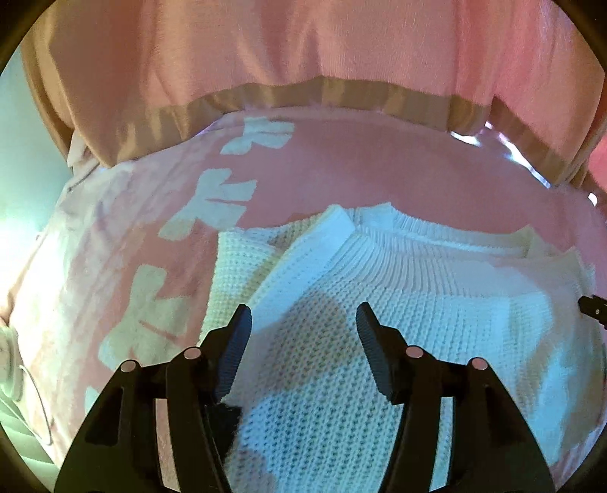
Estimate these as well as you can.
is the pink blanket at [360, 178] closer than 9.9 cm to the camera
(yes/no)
no
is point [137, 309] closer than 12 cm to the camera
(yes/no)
no
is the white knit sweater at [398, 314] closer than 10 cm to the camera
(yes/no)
no
